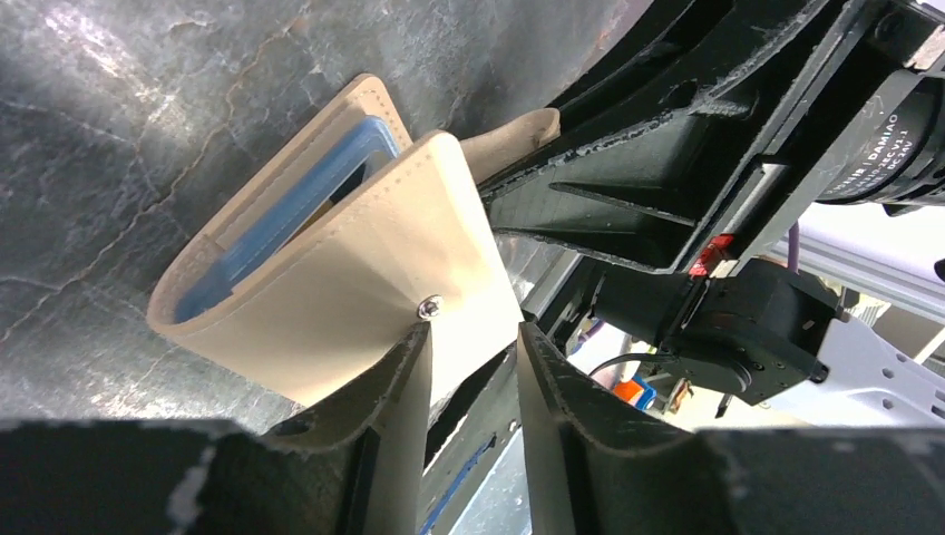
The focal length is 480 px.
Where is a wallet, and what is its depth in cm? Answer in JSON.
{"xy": [349, 242], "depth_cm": 10.8}
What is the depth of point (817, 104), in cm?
13.2
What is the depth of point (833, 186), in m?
0.16
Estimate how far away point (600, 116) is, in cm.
14.5
